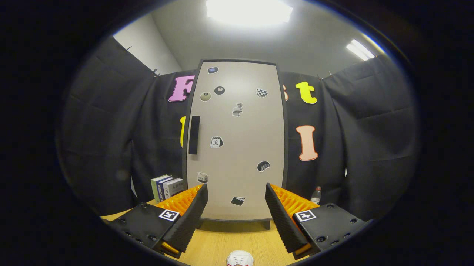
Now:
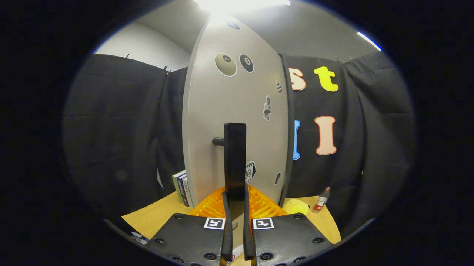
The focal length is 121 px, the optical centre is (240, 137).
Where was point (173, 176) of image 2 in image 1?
[152, 180]
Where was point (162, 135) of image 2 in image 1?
[140, 138]
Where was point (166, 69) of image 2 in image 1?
[156, 72]
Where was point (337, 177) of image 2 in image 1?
[322, 181]
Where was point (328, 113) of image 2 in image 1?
[308, 122]
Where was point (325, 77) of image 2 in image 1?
[305, 91]
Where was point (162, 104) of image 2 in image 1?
[145, 105]
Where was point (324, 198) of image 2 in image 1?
[316, 199]
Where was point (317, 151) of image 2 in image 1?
[301, 157]
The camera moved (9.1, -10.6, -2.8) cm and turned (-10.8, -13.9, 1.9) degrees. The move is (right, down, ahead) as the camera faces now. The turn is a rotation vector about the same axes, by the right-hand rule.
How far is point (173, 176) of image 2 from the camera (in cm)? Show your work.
In image 1: (152, 180)
Lens distortion: too large to triangulate
Depth by eye ≈ 60.5 cm
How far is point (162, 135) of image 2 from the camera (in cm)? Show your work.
In image 1: (140, 138)
Lens distortion: too large to triangulate
Depth by eye ≈ 96.1 cm
